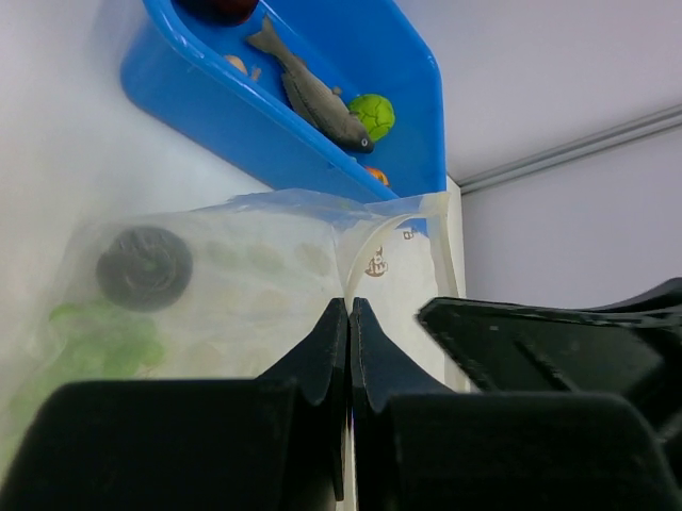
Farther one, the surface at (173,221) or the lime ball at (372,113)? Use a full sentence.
Of the surface at (173,221) and the lime ball at (372,113), the one with the larger depth is the lime ball at (372,113).
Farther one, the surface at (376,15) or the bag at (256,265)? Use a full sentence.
Of the surface at (376,15) and the bag at (256,265), the one with the larger depth is the surface at (376,15).
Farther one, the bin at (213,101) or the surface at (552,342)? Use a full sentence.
Of the bin at (213,101) and the surface at (552,342), the one with the larger depth is the bin at (213,101).
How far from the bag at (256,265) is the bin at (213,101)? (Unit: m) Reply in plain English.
Straight-line distance, the bin at (213,101) to the bag at (256,265): 0.141 m.
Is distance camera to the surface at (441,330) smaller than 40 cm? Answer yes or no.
Yes
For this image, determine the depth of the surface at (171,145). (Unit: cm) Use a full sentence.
From the viewpoint of this photo, the surface at (171,145) is 38.7 cm away.
